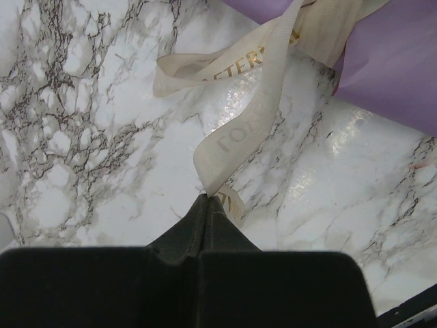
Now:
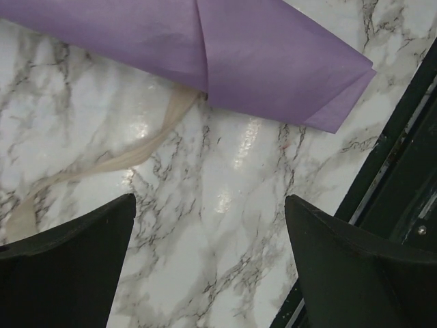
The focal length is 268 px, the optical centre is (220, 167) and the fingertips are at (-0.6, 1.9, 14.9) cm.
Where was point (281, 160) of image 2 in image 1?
[405, 182]
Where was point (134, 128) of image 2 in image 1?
[234, 94]
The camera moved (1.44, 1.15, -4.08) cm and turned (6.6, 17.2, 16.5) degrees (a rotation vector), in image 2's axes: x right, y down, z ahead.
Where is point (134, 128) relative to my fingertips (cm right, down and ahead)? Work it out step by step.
In image 1: (234, 94)
Lens distortion: small
With the camera's turn undone = (234, 94) rotated by (-6.6, -17.2, -16.5) degrees = (136, 135)
Parallax in y = 135 - 128 = 7 px, too small to triangulate
Depth by eye ≈ 24.6 cm
Right of the camera = (x - centre x) × depth / focal length = (134 - 220) × 24.6 / 268 = -7.9 cm
Down from the camera = (y - centre y) × depth / focal length = (128 - 167) × 24.6 / 268 = -3.6 cm
From the fingertips = (right, down, depth) - fingertips = (-7.9, -3.6, 24.6) - (-0.6, 1.9, 14.9) = (-7.3, -5.5, 9.7) cm
Between the fingers? no
